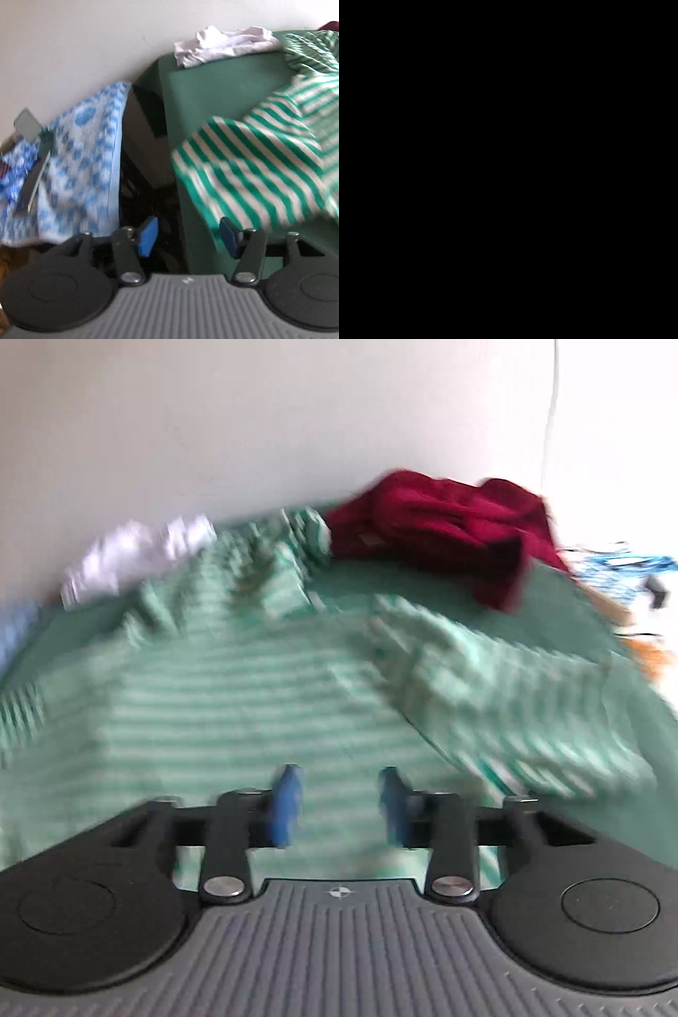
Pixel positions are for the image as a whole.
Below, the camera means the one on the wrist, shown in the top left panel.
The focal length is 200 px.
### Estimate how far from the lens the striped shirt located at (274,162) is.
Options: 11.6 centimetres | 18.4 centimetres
18.4 centimetres

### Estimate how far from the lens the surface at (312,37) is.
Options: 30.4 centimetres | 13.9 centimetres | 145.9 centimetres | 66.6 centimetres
30.4 centimetres

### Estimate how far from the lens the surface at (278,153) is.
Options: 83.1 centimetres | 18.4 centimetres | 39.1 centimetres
18.4 centimetres

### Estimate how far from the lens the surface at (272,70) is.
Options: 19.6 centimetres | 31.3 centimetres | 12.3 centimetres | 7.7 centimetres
31.3 centimetres

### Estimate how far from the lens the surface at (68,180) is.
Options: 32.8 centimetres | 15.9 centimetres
32.8 centimetres

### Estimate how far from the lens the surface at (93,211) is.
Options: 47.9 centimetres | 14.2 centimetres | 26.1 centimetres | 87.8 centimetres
26.1 centimetres

